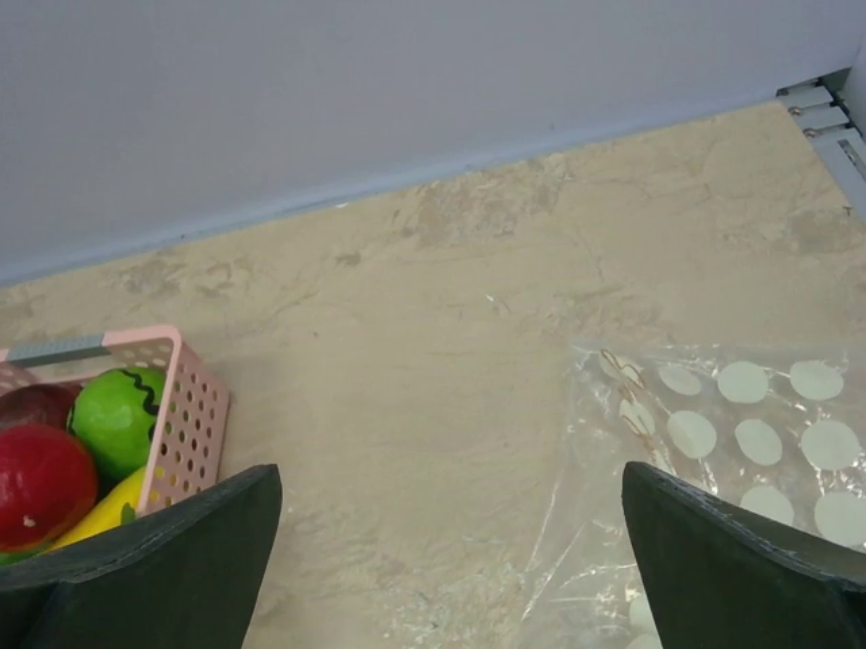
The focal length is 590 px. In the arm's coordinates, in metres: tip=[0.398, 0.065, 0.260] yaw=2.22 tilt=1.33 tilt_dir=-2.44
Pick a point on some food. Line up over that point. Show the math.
Food: pixel (20, 486)
Where the gripper would land: (539, 618)
Offset right in the image: about -0.272 m
Offset up in the image: about 0.062 m
Image right, in the arm's axes = (cos(yaw), sin(yaw)) = (cos(2.22), sin(2.22)) = (-0.605, 0.797)
Image up, in the arm's axes = (-sin(yaw), cos(yaw)) = (-0.797, -0.605)
Move = offset right * image right + offset up * image up = -0.272 * (-0.605, 0.797) + 0.062 * (-0.797, -0.605) = (0.115, -0.254) m
Target = tip + move = (0.398, 0.065) + (0.115, -0.254) = (0.513, -0.189) m
Length of the move = sqrt(0.115^2 + (-0.254)^2) = 0.279 m
Lined up before the move (within 0.02 m)? 0.279 >= 0.02, so no
